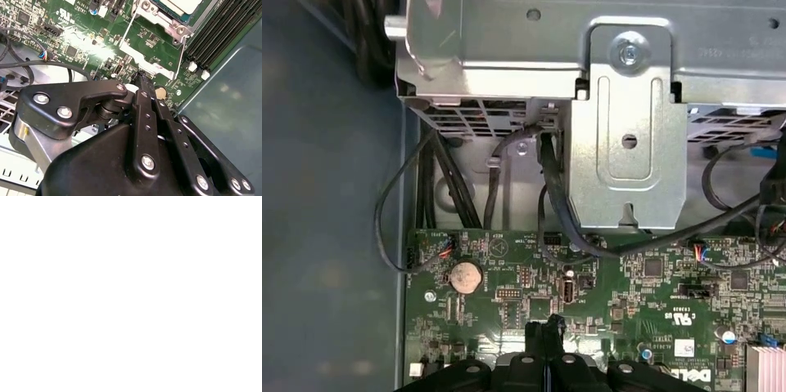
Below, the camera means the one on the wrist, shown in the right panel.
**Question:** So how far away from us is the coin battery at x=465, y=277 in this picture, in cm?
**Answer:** About 20.8 cm from the camera.

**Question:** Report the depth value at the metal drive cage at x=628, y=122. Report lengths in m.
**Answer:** Depth: 0.133 m.

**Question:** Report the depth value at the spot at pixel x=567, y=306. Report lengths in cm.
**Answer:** Somewhere near 21.4 cm.

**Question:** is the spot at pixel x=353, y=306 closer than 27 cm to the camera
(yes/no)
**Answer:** Yes

